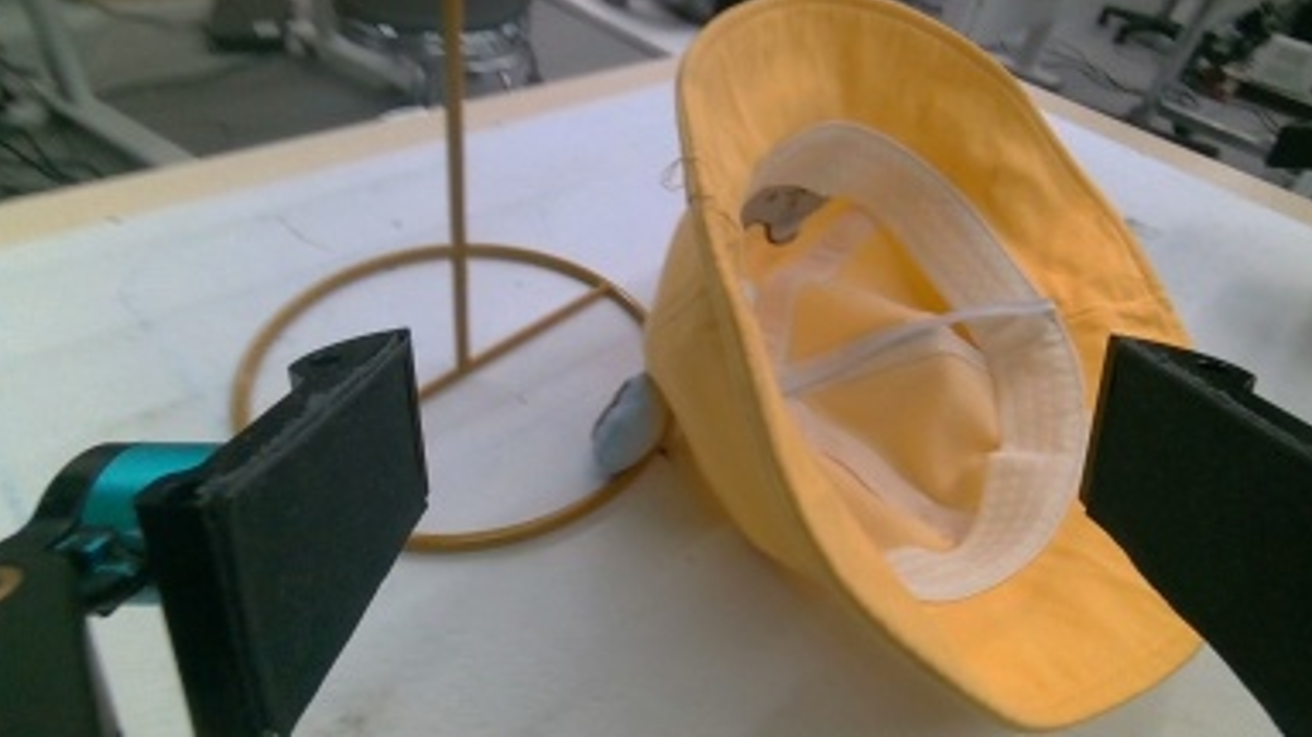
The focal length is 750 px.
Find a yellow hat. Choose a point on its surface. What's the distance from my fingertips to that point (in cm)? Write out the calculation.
Where the fingertips would meet: pixel (741, 374), depth ≈ 11.4 cm
Yellow hat: pixel (878, 347), depth ≈ 28.3 cm
Ahead = object depth - fingertip depth = 28.3 - 11.4 = 16.9 cm
Right of the fingertips ≈ 6.6 cm
Down from the fingertips ≈ 0.1 cm
Straight-line distance = √(ahead² + right² + down²) = √(16.9² + 6.6² + 0.1²) = 18.1 cm
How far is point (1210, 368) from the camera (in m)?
0.083
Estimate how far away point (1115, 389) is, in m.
0.090
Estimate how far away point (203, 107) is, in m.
1.637
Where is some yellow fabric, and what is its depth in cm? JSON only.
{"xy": [1063, 642], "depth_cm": 20.3}
